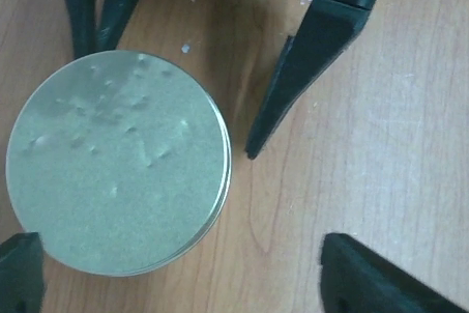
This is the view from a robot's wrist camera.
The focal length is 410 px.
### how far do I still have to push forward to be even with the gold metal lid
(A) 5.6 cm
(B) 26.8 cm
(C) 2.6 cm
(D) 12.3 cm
A

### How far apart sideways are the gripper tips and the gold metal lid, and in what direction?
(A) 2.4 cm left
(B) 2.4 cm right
A

